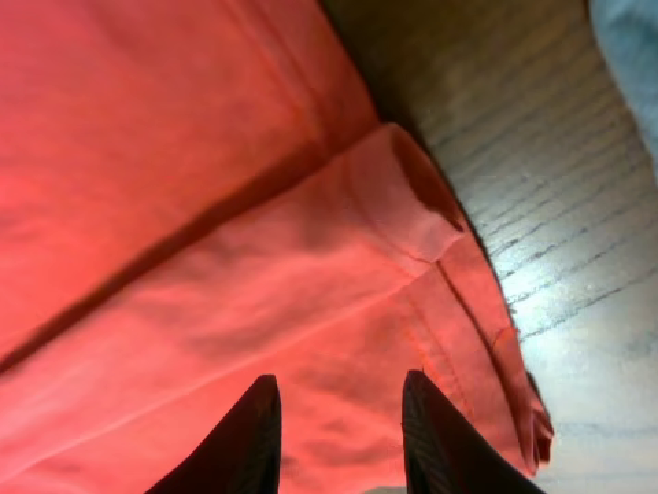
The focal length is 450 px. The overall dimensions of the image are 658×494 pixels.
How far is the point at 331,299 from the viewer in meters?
0.143

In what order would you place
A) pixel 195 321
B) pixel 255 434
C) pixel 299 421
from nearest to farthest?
pixel 255 434 → pixel 195 321 → pixel 299 421

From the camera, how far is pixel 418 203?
0.390ft

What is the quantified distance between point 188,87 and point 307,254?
57 mm

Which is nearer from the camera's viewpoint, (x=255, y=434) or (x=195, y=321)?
(x=255, y=434)

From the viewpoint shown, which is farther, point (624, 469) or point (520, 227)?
point (624, 469)

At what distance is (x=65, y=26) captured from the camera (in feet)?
0.387

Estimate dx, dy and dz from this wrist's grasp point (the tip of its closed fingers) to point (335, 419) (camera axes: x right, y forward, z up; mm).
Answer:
(1, 82, -34)

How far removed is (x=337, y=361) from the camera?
6.35 inches

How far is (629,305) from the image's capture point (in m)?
0.126

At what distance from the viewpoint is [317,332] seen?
0.155m

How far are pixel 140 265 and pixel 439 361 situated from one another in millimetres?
109

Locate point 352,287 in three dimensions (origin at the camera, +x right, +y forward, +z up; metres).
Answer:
(0.008, 0.139, -0.013)

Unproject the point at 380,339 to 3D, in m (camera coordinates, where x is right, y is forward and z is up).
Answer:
(0.018, 0.152, -0.032)

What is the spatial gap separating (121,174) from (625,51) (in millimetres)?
136

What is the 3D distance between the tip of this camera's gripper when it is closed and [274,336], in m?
0.065

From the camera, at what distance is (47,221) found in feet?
0.511

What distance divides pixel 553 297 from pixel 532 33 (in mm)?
74

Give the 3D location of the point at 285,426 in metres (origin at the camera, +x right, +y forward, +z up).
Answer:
(-0.018, 0.183, -0.074)

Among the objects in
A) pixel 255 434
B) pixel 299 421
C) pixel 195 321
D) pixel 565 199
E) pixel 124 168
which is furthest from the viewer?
pixel 299 421

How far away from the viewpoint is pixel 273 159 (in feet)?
0.412

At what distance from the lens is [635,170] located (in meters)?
0.107

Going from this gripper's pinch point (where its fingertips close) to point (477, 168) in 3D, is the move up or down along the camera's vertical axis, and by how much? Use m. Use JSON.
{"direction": "up", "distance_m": 0.055}

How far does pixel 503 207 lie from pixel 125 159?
11.2 centimetres

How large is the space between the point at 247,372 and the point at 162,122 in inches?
3.79

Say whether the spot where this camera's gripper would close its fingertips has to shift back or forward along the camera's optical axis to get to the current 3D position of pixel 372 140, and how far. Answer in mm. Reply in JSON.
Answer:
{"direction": "forward", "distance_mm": 20}

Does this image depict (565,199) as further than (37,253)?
No
